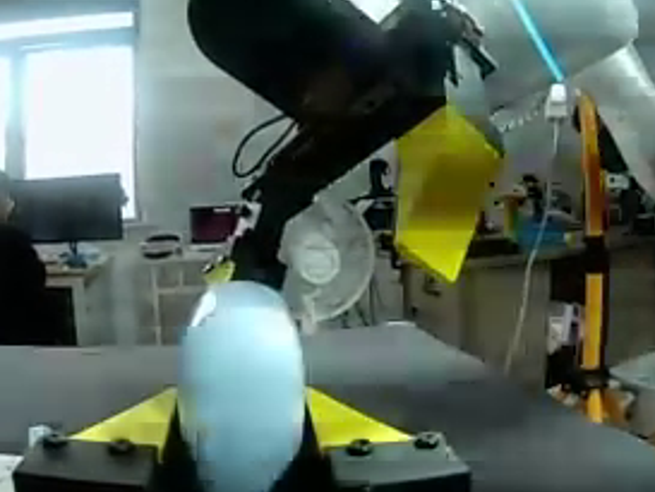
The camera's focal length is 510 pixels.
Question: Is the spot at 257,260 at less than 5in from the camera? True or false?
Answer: false

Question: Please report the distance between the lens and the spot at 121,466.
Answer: Somewhere near 75mm.

